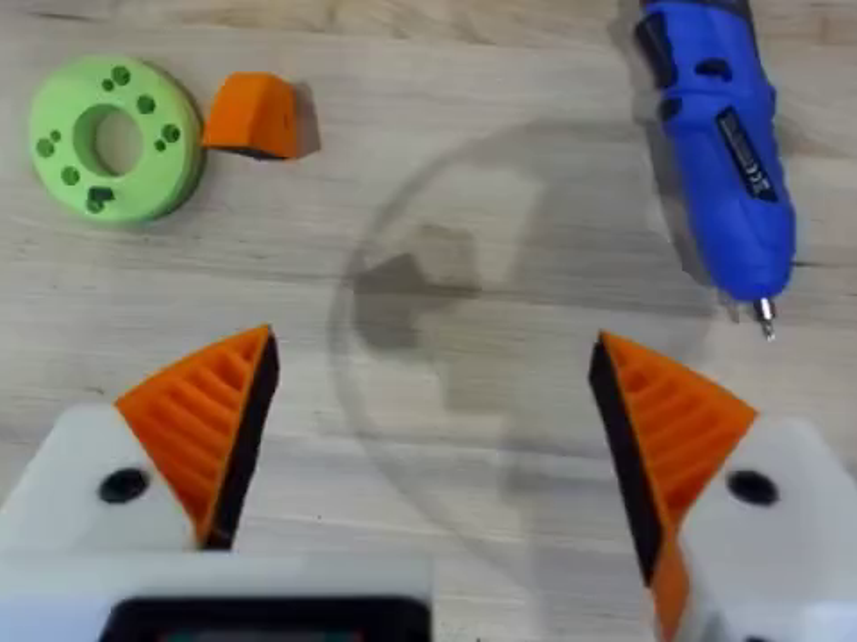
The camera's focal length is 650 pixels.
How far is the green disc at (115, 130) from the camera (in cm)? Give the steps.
Real span ≈ 8.5 cm
Opposite edges: (115, 57), (115, 222)
Apparent span = 222 − 57 = 165 px
Distance from the camera = focal length × real span ÷ apparent span = 650 × 8.5 ÷ 165 = 33.5 cm
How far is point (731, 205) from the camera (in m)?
0.32
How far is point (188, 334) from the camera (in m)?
0.38
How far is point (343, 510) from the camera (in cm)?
39.8
